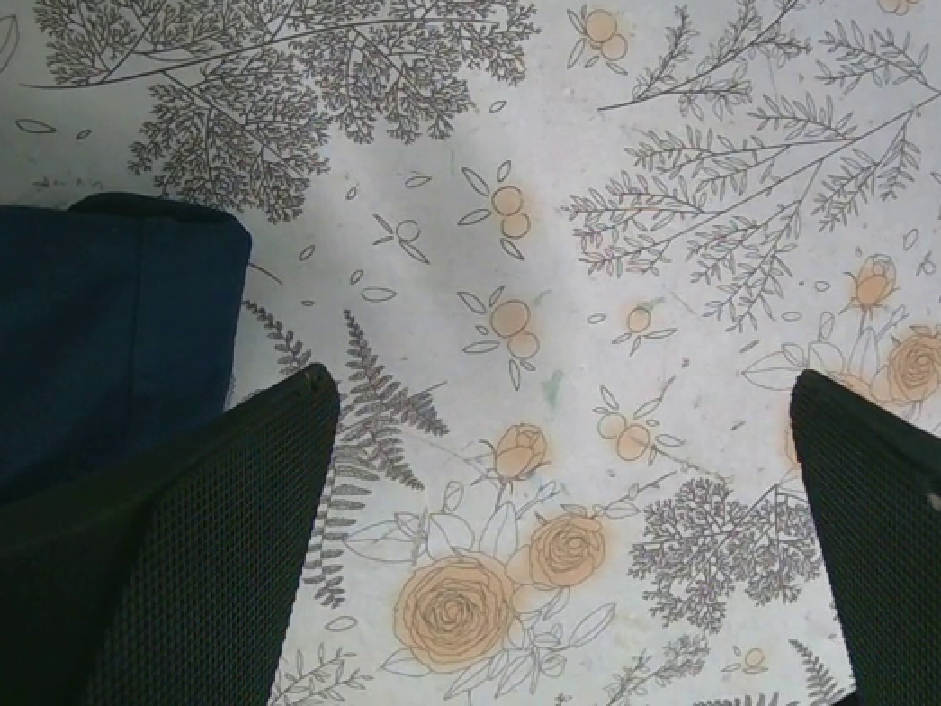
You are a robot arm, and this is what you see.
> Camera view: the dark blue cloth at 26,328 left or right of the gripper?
left
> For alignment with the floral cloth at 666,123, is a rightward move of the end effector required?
Yes.
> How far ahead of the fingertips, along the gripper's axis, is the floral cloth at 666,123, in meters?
0.118
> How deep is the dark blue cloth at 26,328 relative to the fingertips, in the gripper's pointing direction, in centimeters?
2.9
